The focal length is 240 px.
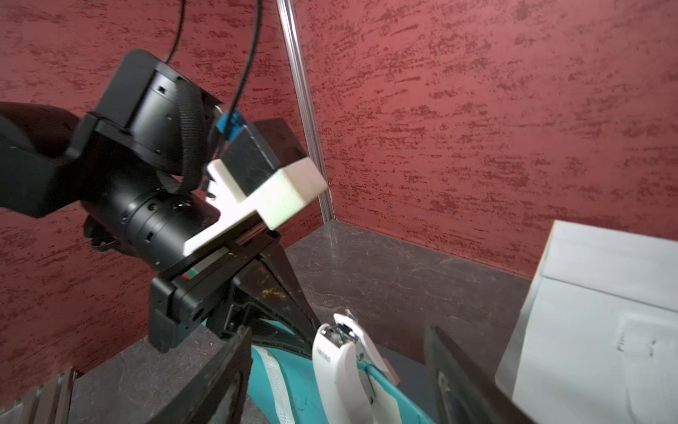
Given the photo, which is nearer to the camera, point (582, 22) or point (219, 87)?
point (582, 22)

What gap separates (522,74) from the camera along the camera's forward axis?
0.382 m

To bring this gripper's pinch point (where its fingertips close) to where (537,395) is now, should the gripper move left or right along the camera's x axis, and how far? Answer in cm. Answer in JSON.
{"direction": "right", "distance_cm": 15.0}

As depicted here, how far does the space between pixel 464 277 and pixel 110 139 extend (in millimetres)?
581

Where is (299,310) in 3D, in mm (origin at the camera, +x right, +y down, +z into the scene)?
(-24, 65, 161)

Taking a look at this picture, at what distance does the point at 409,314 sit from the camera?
452 mm

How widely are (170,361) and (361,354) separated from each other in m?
0.514

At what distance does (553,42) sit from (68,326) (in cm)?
98.2

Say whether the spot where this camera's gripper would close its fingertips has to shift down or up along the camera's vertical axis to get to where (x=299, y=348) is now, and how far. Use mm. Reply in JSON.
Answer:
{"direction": "down", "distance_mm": 41}

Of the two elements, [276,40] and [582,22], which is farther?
[276,40]

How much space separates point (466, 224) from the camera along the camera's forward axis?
55.0 cm

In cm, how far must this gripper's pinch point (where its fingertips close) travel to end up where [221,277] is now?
8.3

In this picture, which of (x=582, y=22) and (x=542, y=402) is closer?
(x=542, y=402)

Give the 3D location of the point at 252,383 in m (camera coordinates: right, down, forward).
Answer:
(-0.092, 0.183, 0.265)

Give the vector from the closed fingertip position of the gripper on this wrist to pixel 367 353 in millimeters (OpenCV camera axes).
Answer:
(17, 23, 34)

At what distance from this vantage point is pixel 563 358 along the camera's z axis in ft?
0.572

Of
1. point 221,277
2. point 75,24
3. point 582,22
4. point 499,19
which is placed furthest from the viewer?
point 75,24

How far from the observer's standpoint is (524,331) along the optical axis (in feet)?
0.703

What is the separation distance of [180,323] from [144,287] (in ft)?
1.881

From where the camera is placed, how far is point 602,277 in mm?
162

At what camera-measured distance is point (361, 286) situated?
544 mm

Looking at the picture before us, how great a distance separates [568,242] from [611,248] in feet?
0.074

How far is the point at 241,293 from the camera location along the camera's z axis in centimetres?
14.9

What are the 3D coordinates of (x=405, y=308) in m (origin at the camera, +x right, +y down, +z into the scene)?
(0.139, 0.185, 0.468)

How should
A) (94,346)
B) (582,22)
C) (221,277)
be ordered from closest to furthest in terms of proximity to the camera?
1. (221,277)
2. (582,22)
3. (94,346)

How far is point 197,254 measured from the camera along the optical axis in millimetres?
146

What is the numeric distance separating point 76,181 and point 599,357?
1.227 ft
